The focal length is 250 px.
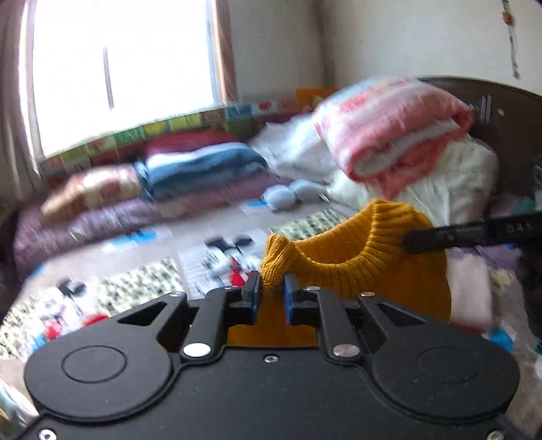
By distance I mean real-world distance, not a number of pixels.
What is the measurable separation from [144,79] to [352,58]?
1.34 m

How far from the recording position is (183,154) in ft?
3.80

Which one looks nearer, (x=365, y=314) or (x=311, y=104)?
(x=365, y=314)

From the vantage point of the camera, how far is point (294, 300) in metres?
0.10

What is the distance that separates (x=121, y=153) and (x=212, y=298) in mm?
1456

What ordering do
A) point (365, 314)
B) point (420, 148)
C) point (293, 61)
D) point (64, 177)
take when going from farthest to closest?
point (293, 61) → point (64, 177) → point (420, 148) → point (365, 314)

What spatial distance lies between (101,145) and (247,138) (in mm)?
909

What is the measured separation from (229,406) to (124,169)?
4.320 ft

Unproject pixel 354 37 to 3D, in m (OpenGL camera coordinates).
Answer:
(0.538, 1.182, -1.279)

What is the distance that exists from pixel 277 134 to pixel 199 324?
144.9 centimetres

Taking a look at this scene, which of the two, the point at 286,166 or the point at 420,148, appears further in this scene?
the point at 286,166

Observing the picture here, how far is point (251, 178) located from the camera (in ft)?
3.80

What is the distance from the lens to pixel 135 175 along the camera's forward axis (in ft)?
3.46

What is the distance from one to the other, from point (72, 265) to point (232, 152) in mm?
881

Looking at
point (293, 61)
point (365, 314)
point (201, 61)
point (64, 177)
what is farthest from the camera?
point (293, 61)

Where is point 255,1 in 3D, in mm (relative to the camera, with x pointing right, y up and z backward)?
(-115, 1427, -1202)

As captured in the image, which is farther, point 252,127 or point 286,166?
point 252,127

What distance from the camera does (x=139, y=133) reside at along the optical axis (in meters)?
1.23

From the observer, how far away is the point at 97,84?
1.08m

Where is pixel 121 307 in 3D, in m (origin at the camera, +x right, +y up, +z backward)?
(-0.412, -0.245, -0.569)

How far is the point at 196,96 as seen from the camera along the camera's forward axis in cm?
142.4

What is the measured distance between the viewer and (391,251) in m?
0.18

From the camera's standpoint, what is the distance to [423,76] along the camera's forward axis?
3.236ft
